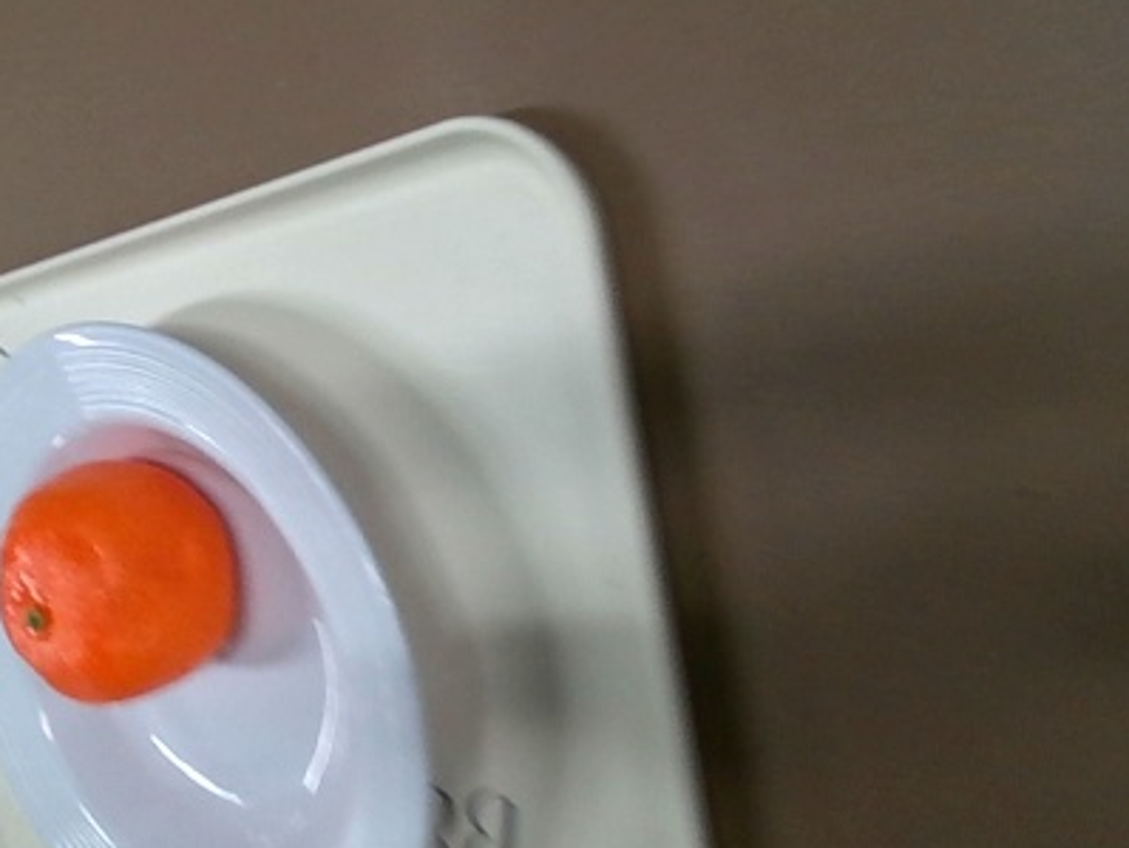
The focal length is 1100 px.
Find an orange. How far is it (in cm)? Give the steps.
Position in the image: (117, 577)
Opposite edges: (6, 632), (221, 524)
Span in pixels = √((221 − 6)² + (632 − 524)²) = 241 px
True span ≈ 7.0 cm
Depth = focal length × true span ÷ span in pixels = 1100 × 7.0 ÷ 241 = 32.0 cm
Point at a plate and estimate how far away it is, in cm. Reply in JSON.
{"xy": [236, 812], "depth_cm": 38.3}
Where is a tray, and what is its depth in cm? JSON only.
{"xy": [407, 293], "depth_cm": 28.9}
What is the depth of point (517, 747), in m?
0.303
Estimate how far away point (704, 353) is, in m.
0.249
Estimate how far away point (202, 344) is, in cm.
34.3
